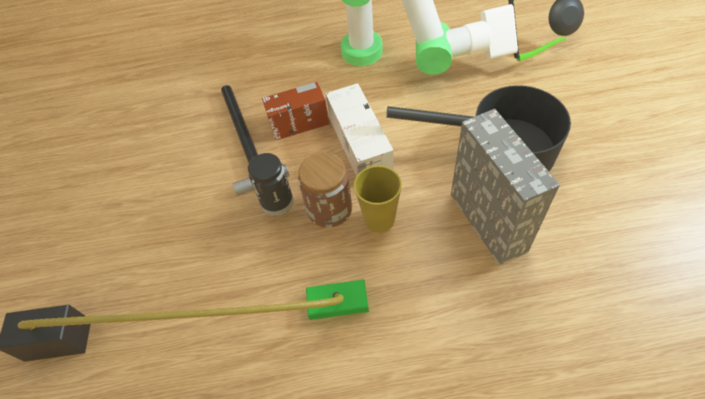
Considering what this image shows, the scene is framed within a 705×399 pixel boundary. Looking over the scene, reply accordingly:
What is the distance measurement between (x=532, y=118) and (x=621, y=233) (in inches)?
11.23

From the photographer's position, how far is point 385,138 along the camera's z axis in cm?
95.0

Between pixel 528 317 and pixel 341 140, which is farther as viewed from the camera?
pixel 341 140

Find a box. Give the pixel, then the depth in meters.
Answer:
(500,186), 0.751 meters

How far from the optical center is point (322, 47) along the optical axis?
122.2 centimetres

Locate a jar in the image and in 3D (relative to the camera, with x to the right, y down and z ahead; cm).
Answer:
(325, 189), at (-4.5, -1.6, 83.8)

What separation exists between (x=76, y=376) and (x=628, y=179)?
103.3 cm

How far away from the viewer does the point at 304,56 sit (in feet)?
3.964

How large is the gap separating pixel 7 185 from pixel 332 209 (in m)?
0.713

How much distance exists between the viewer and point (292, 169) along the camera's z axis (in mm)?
1023

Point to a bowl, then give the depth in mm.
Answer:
(566, 17), 1068 mm

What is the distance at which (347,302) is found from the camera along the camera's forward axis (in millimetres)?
828

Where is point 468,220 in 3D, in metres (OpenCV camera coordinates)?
(0.214, 0.039, 0.926)

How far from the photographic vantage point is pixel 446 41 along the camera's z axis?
1.015 m

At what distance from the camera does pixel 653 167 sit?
0.960m

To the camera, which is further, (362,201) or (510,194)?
(362,201)

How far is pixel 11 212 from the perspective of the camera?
1015 millimetres

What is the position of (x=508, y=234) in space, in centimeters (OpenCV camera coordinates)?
(24.5, 5.6, 79.1)

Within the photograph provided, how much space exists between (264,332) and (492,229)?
417 mm

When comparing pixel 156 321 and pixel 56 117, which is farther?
pixel 56 117
